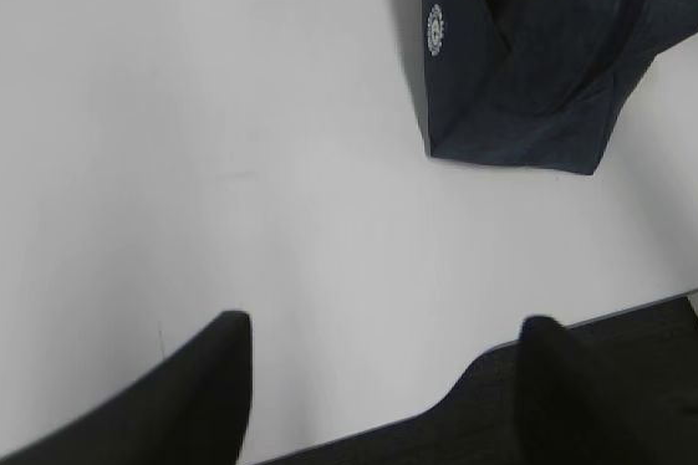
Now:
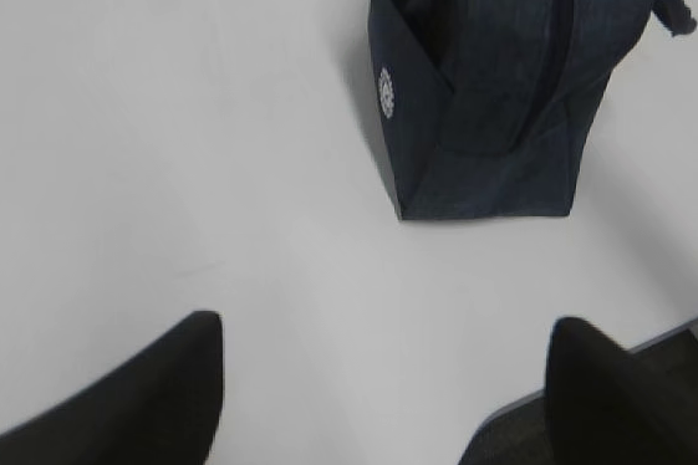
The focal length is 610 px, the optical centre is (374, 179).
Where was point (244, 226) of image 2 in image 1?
[277, 141]
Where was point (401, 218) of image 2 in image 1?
[429, 154]
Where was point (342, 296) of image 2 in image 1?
[365, 223]
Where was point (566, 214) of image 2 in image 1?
[591, 173]
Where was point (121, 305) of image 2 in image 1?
[156, 201]
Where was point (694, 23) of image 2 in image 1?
out of view
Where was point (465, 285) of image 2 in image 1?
[482, 229]
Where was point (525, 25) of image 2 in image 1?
out of view
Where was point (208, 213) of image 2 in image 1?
[243, 122]
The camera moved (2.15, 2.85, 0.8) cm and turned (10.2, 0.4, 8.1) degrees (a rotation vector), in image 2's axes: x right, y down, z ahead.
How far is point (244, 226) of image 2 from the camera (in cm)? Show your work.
Same point in image 1: (277, 141)
Lens distortion: small
With the camera's turn undone = (277, 141) rotated by (-10.2, -0.4, -8.1) degrees = (275, 264)
Parallax in y = 264 − 226 = 38 px
Pixels from centre = 264 − 179 = 85 px
Depth = (focal length × move down − pixels from centre × move ahead) ÷ parallax = (610 × 2.85 − 85 × 0.8) ÷ 38 = (1738.5 − 68) ÷ 38 = 1670.5 ÷ 38 = 44.0 cm
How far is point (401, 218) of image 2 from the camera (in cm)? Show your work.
Same point in image 1: (429, 154)
Lens distortion: small
With the camera's turn undone = (429, 154) rotated by (-10.2, -0.4, -8.1) degrees = (429, 255)
Parallax in y = 255 − 218 = 37 px
Pixels from centre = 255 − 179 = 76 px
Depth = (focal length × move down − pixels from centre × move ahead) ÷ parallax = (610 × 2.85 − 76 × 0.8) ÷ 37 = (1738.5 − 60.8) ÷ 37 = 1677.7 ÷ 37 = 45.3 cm
